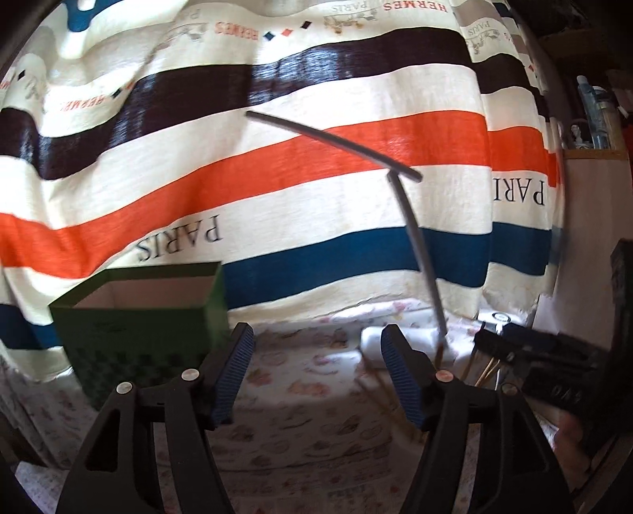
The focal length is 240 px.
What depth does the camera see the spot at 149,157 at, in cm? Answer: Close to 18.6 cm.
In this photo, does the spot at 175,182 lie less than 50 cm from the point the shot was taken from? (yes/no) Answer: Yes.
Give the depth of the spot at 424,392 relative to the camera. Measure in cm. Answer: Maybe 6.8 cm.
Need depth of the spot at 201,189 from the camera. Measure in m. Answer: About 0.281 m.
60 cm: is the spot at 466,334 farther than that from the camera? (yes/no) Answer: No.
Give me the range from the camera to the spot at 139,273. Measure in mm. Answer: Close to 250 mm.
